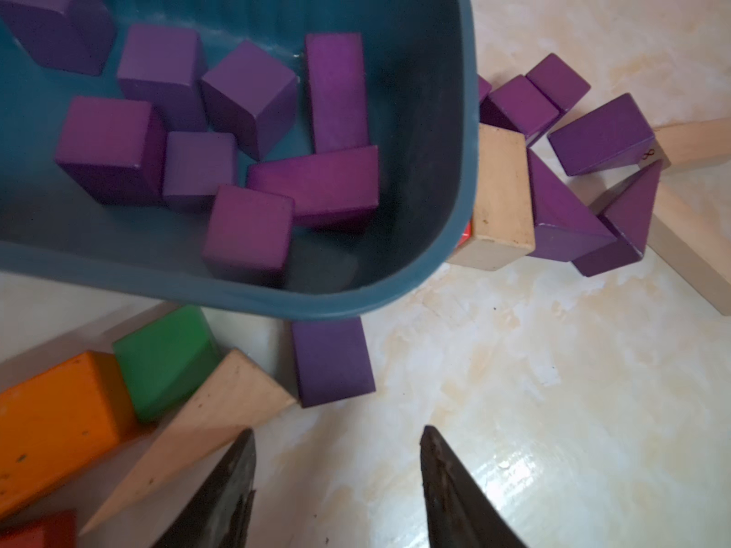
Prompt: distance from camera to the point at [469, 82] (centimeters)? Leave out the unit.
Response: 10.4

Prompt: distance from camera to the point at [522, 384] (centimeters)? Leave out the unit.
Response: 15.1

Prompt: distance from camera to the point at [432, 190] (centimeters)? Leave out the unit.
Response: 10.9

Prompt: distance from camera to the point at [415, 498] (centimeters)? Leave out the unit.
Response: 12.6

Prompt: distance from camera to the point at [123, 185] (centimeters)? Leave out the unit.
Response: 11.3

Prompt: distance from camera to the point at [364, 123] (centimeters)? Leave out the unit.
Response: 15.4

